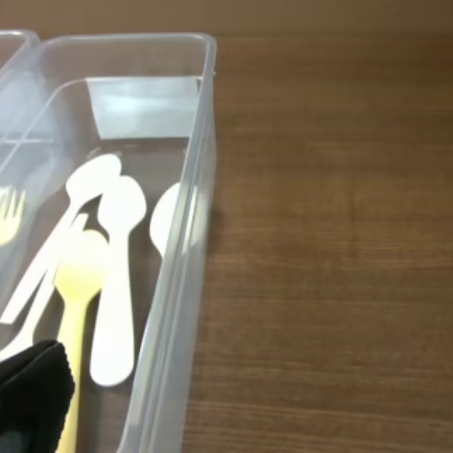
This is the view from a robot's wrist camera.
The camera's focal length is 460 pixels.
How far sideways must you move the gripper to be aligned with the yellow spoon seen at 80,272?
left by 13.3 cm
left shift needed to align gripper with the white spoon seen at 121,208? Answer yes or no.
yes
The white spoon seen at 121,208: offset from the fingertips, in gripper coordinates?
left by 12.3 cm, down by 7.0 cm, forward by 22.1 cm
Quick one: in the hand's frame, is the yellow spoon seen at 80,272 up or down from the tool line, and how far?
down by 9.0 cm
